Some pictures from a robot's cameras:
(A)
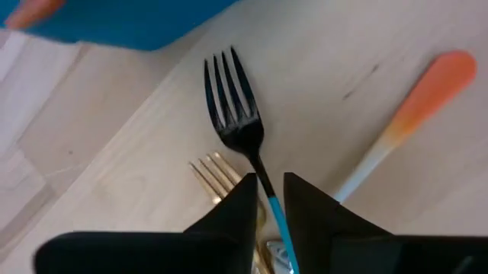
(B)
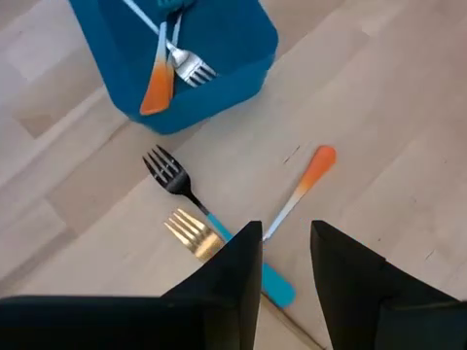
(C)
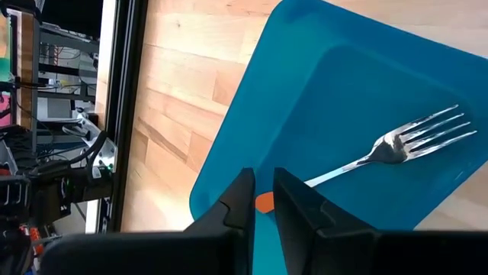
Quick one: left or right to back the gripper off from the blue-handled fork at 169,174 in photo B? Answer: right
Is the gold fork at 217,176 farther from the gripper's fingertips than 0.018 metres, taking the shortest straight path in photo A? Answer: yes
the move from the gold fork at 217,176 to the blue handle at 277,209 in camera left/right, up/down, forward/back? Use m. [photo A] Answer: 0.031 metres to the right, then 0.016 metres down, then 0.009 metres back
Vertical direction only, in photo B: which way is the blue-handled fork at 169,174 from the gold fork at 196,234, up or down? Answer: up
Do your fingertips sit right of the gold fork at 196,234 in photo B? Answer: yes
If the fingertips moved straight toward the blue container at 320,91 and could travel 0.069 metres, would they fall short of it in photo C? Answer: yes
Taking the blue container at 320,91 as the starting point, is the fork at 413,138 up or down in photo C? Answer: down
